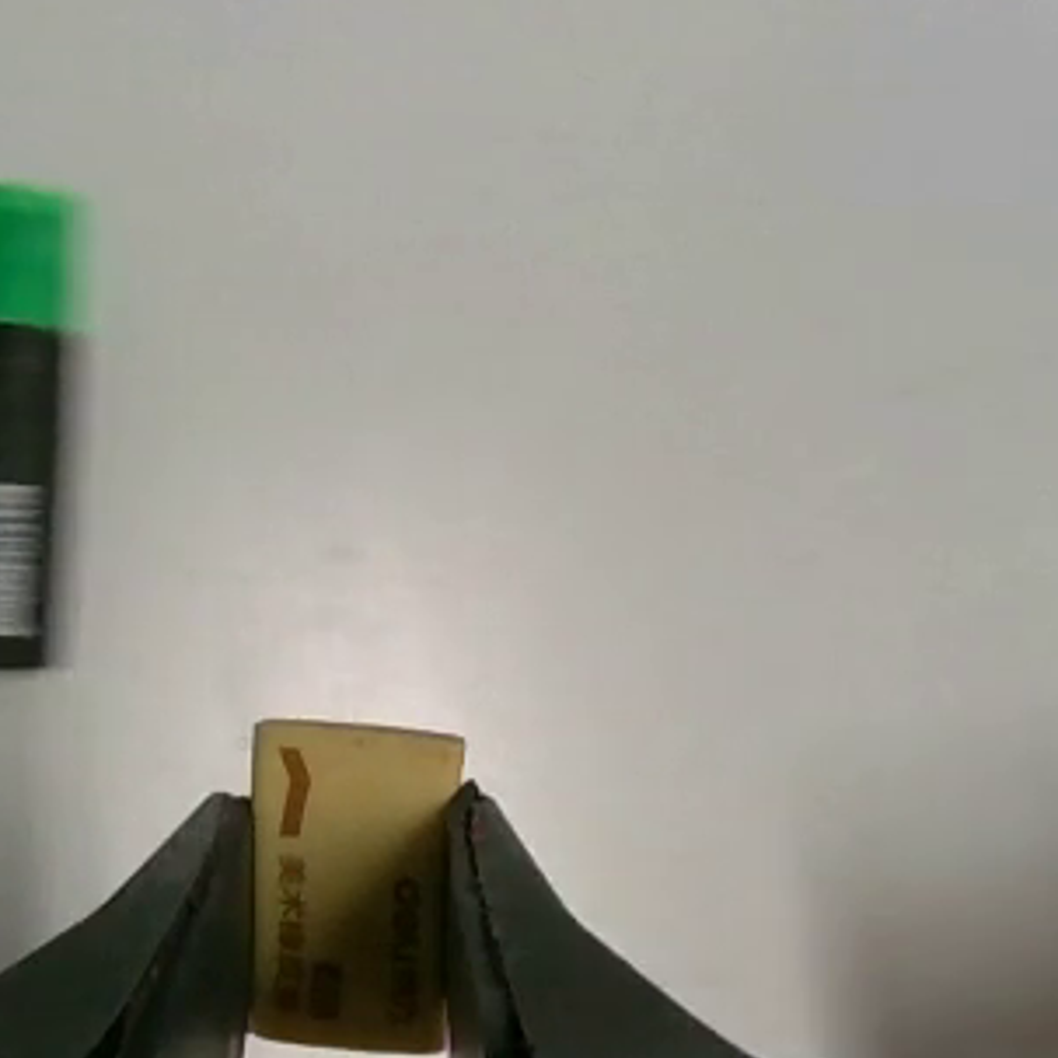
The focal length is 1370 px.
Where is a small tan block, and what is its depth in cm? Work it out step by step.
Location: (357, 769)
Opposite edges: (335, 1049), (360, 728)
Apparent span = sqrt((360 - 335)**2 + (1049 - 728)**2) = 322 px
Actual span ~ 3.4 cm
Distance = focal length * actual span / apparent span = 1370 * 3.4 / 322 = 14.5 cm
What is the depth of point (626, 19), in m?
0.358
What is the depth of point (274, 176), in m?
0.327
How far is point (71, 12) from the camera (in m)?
0.320
